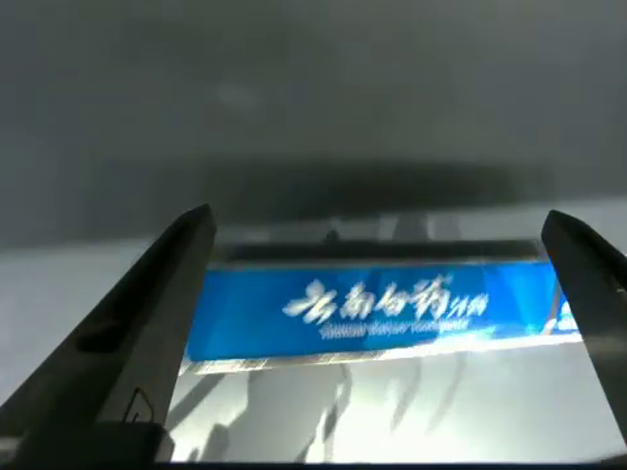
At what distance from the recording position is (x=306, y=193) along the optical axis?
20.8 centimetres

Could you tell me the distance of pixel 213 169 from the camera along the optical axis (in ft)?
0.67

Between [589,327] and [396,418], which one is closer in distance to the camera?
[589,327]

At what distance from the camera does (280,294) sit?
0.15m

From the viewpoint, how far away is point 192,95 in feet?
0.69

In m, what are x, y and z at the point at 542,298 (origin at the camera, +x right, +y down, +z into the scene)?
(0.088, 0.024, 0.157)

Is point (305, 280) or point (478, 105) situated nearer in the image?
point (305, 280)

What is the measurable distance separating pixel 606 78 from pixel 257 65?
0.21m

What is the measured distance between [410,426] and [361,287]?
3.04 inches

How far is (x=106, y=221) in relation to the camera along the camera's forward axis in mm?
192

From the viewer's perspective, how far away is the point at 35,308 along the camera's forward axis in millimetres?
180

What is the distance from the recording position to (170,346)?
9.9cm

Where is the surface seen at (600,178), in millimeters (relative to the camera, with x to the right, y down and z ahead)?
(163, -32, 230)

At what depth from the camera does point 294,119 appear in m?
0.21

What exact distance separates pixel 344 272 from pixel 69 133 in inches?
5.51

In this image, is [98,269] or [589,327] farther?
[98,269]

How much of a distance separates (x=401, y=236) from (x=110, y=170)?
0.14m
